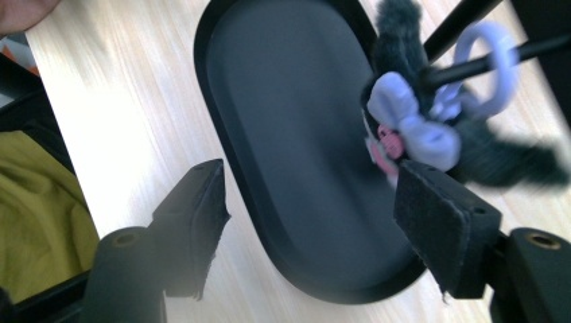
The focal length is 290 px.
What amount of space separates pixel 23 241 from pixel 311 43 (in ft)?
1.194

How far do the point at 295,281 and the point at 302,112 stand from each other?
152 millimetres

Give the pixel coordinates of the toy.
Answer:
[410, 131]

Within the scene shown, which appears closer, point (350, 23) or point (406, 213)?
point (406, 213)

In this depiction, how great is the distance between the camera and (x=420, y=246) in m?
0.087

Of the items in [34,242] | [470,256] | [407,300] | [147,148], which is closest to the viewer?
[470,256]

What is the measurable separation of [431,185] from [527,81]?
0.861 ft

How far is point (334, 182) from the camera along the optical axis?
10.30 inches

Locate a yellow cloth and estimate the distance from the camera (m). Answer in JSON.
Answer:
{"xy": [42, 207], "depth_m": 0.314}

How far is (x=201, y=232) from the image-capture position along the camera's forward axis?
0.077 metres

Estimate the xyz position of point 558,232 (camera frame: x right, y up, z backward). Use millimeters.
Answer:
(235, -61, -251)

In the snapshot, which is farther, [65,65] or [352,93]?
[65,65]

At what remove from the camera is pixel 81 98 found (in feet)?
0.940

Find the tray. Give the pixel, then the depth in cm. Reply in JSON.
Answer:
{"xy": [283, 101], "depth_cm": 26.9}

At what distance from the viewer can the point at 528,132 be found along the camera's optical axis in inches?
10.12

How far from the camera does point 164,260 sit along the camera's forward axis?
7.0cm

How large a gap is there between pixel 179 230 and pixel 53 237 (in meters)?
0.338

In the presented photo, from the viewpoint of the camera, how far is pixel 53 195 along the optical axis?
0.326 m

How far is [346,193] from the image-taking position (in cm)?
26.0

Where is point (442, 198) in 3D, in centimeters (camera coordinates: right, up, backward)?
(4.1, -1.0, -7.5)

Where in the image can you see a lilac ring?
(493, 55)
